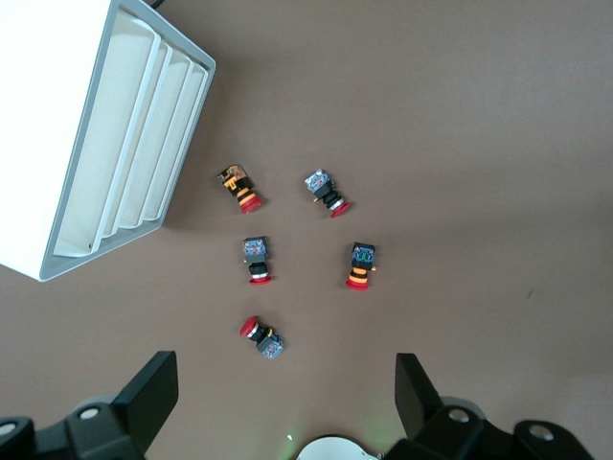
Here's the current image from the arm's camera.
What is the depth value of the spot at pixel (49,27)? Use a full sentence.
Measured from the camera, the spot at pixel (49,27) is 12.2 inches away.

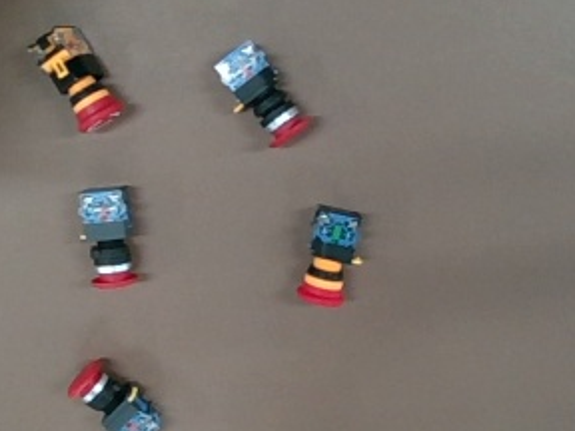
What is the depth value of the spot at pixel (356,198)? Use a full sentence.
Measured from the camera, the spot at pixel (356,198) is 24.4 inches away.

